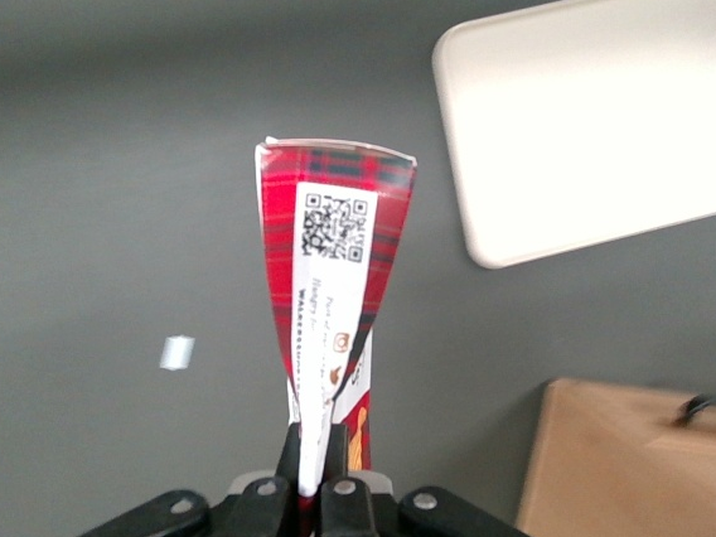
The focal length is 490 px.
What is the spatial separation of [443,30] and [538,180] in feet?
0.632

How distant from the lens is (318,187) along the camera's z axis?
4.65 inches

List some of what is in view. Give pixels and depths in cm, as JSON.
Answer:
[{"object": "small white scrap", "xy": [177, 354], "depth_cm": 54.7}, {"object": "box", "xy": [328, 293], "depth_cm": 11.9}]

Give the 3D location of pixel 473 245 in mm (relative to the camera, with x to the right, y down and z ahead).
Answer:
(131, -26, 560)

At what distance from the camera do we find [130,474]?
561mm

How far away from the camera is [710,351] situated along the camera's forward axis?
24.16 inches

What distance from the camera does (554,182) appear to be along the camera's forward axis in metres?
0.558

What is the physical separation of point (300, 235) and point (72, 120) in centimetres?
49.6

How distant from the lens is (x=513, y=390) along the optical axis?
59.5 cm

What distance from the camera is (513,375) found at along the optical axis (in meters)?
0.592

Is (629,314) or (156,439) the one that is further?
(629,314)

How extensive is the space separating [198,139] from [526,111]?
0.355 m

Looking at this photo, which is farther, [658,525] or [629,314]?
[629,314]

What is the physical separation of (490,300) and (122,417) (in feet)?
1.471

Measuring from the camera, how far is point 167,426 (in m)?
0.557

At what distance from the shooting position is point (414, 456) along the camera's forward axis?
595 mm

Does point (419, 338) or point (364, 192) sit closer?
point (364, 192)

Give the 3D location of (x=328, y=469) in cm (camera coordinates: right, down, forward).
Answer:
(-0.8, 5.3, 12.6)
